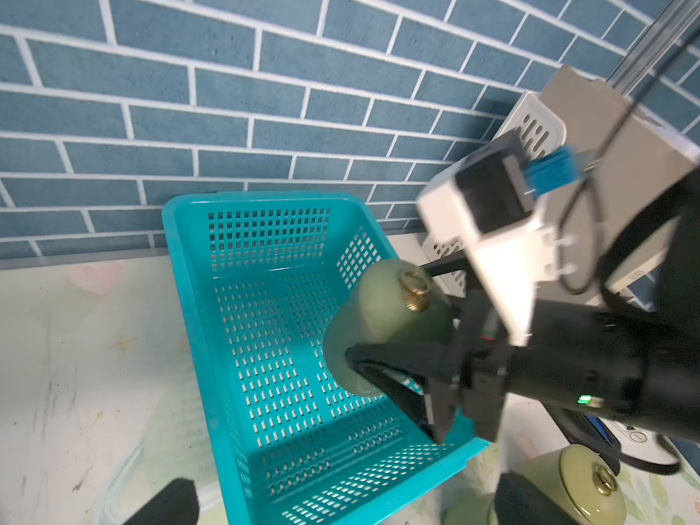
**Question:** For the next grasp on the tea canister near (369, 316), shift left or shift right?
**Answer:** In the photo, the tea canister near (369, 316) is found to the right of the gripper.

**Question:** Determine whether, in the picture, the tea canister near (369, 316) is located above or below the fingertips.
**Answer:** In the picture, the tea canister near (369, 316) is above the fingertips.

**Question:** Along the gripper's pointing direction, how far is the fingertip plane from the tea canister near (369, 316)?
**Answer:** The tea canister near (369, 316) lies ahead of the gripper tips, along the gripper axis, by 0.115 meters.

